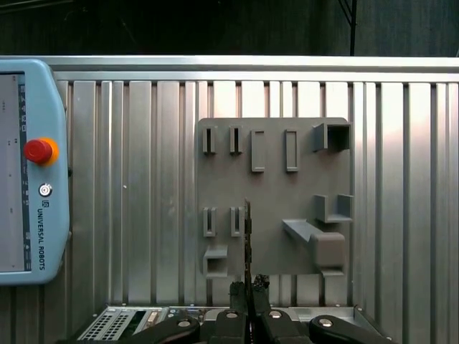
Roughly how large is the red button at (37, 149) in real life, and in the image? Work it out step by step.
Real size: about 2.8 cm
Edge pixels: (32, 161), (43, 140)
Apparent size = sqrt((43 - 32)^2 + (161 - 140)^2) = 24 px
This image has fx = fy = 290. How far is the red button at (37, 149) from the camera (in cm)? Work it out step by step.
Depth = focal length * real size / apparent size = 290 * 2.8 / 24 = 33.8 cm
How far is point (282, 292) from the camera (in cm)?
39.7
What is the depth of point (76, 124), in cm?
39.5
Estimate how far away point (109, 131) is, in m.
0.396
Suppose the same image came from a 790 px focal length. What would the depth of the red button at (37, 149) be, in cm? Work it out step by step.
Depth = focal length * real size / apparent size = 790 * 2.8 / 24 = 92.2 cm
